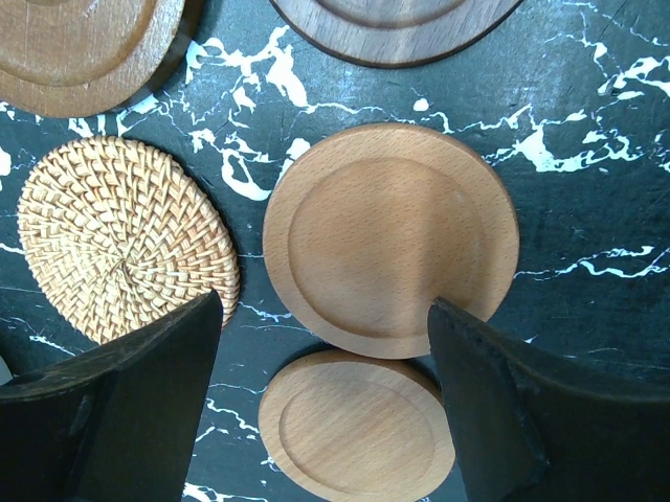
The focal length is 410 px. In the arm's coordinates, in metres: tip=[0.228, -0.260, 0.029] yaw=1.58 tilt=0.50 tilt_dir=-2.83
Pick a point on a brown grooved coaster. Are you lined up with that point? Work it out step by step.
Brown grooved coaster: pixel (354, 426)
Going straight down, the gripper lands at: (326, 294)
Error right in the picture ≈ 0.012 m
Error up in the picture ≈ -0.065 m
Picture right, in the arm's axes = (cos(yaw), sin(yaw)) = (cos(1.58), sin(1.58)) = (-0.009, 1.000)
Picture up, in the arm's axes = (-sin(yaw), cos(yaw)) = (-1.000, -0.009)
Move = error right × picture right + error up × picture up = 0.012 × (-0.009, 1.000) + (-0.065) × (-1.000, -0.009) = (0.065, 0.013) m
New position = tip + move = (0.228, -0.260) + (0.065, 0.013) = (0.293, -0.247) m
Distance to move = √(0.065² + 0.013²) = 0.066 m
Lined up (within 0.02 m)? 0.066 ≥ 0.02, so no
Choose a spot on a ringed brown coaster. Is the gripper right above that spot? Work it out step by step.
Ringed brown coaster: pixel (124, 241)
Going straight down, the gripper lands at: (326, 294)
Error right in the picture ≈ -0.083 m
Error up in the picture ≈ 0.016 m
Picture right, in the arm's axes = (cos(yaw), sin(yaw)) = (cos(1.58), sin(1.58)) = (-0.009, 1.000)
Picture up, in the arm's axes = (-sin(yaw), cos(yaw)) = (-1.000, -0.009)
Move = error right × picture right + error up × picture up = -0.083 × (-0.009, 1.000) + 0.016 × (-1.000, -0.009) = (-0.015, -0.083) m
New position = tip + move = (0.228, -0.260) + (-0.015, -0.083) = (0.213, -0.343) m
Distance to move = √((-0.015)² + (-0.083)²) = 0.084 m
Lined up (within 0.02 m)? 0.084 ≥ 0.02, so no
